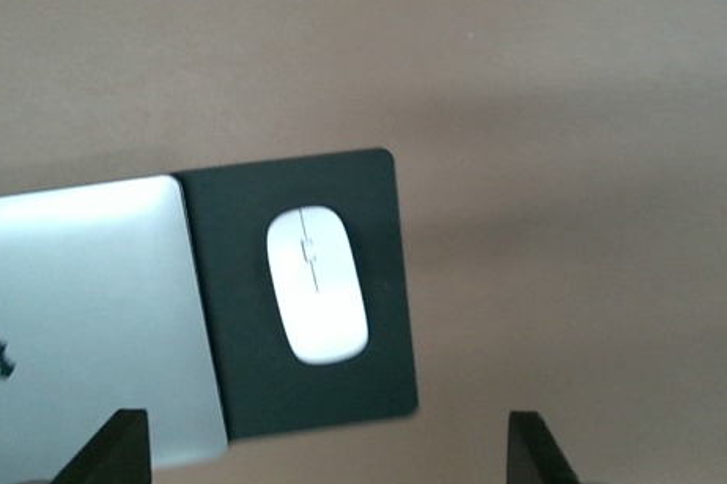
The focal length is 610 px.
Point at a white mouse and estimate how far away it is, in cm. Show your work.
Position in the image: (310, 260)
Endpoints: (299, 209), (333, 361)
Span in the image = sqrt((333 - 299)^2 + (361 - 209)^2) = 156 px
Real span: about 11.4 cm
Depth = focal length * real span / span in the image = 610 * 11.4 / 156 = 44.6 cm
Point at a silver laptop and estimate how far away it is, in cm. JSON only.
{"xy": [21, 316], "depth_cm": 41.9}
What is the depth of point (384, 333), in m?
0.46
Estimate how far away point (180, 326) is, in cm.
43.1
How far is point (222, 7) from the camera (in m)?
0.41
